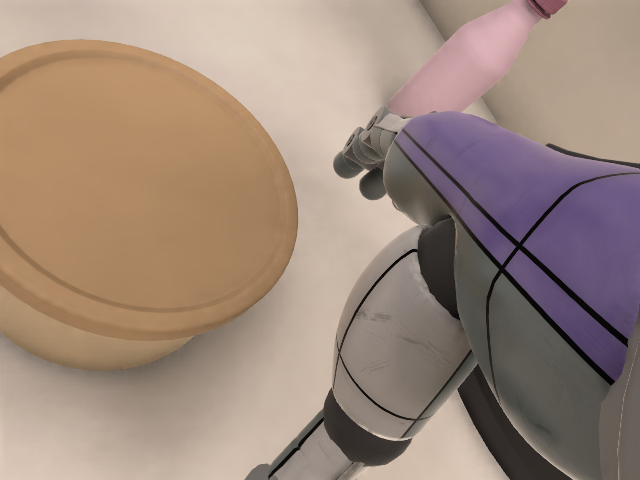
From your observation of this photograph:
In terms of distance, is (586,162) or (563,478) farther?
(563,478)

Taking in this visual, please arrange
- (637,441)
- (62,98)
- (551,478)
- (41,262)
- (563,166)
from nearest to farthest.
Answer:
(637,441), (563,166), (41,262), (62,98), (551,478)

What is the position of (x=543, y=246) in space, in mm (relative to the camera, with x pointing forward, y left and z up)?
(67, -32, -1)

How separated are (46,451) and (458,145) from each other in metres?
0.15

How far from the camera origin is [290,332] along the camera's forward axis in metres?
0.22

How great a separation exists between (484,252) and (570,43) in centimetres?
42.6

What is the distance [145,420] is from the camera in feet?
0.56

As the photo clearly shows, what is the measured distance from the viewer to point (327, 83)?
0.34 meters

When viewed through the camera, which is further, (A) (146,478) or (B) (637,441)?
(A) (146,478)

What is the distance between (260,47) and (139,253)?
22.1cm

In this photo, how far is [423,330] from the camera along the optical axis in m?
0.09

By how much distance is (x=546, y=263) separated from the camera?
0.214ft

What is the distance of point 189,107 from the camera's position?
16.9 cm

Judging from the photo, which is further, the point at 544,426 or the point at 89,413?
the point at 89,413

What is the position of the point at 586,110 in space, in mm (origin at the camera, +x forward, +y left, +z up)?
(414, -233, 113)

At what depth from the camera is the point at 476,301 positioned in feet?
0.24

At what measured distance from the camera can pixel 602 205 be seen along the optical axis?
0.06 meters

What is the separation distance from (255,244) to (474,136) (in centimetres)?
8.1

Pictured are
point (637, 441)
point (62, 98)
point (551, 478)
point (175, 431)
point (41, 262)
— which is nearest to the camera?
point (637, 441)

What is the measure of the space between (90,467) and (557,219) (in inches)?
6.27

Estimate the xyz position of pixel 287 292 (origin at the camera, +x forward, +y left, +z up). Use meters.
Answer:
(0.231, 0.016, -0.026)

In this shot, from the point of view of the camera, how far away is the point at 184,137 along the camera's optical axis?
0.530 ft
